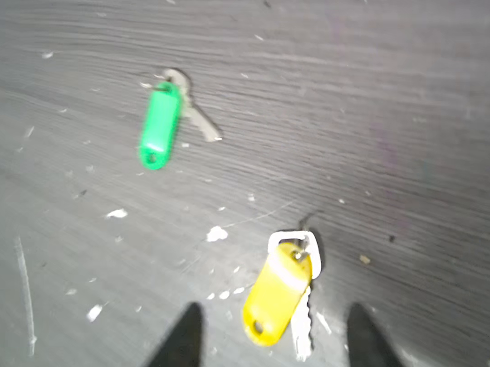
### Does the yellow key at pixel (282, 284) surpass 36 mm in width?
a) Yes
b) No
b

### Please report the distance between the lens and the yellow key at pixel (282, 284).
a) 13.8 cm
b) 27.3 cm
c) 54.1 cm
a

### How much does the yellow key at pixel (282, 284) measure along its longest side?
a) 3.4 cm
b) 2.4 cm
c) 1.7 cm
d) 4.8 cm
d

